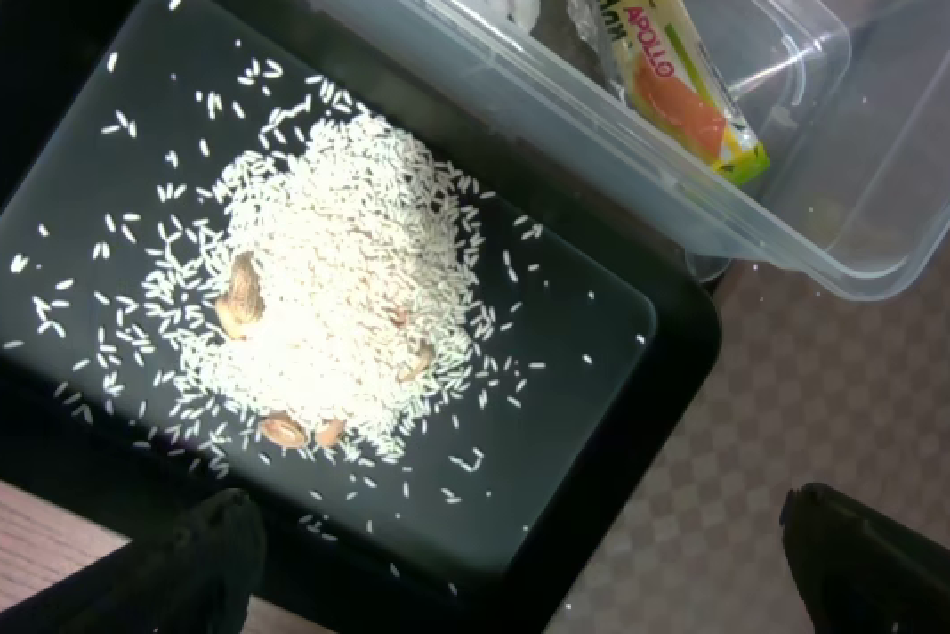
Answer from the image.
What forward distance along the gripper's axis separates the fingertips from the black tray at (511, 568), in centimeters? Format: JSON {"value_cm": 11.7}
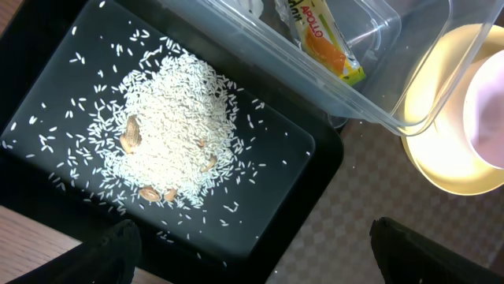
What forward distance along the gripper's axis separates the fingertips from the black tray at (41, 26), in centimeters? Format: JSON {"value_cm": 14.7}
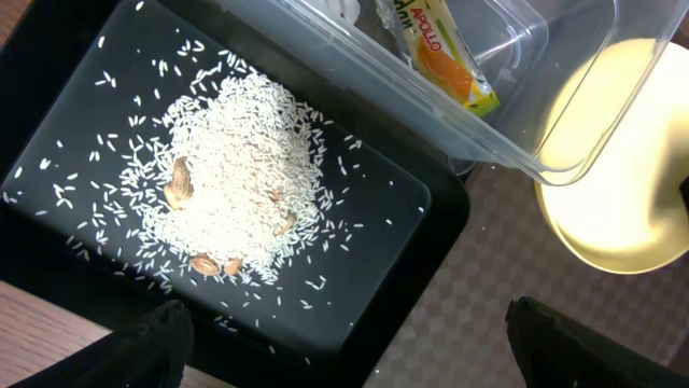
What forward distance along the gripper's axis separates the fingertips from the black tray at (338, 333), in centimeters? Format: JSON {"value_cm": 12.2}
